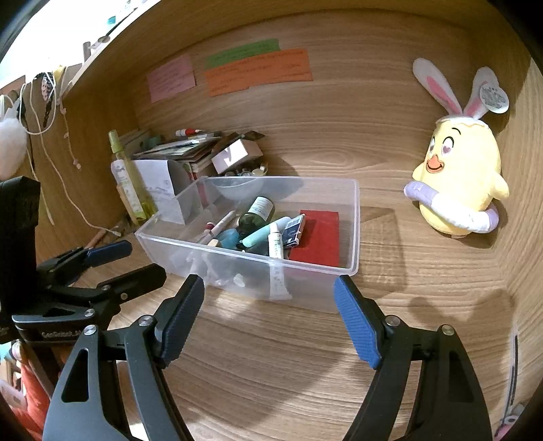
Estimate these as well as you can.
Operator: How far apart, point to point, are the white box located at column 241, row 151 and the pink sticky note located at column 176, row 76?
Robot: That's roughly 10.3 in.
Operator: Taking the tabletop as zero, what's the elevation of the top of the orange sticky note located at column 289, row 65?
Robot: It reaches 10.4 in.
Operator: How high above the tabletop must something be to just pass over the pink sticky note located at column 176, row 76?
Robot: It reaches 12.6 in.
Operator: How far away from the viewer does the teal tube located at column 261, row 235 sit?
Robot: That's 10.0 in.
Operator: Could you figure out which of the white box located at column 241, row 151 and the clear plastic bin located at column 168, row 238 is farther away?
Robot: The white box is farther.
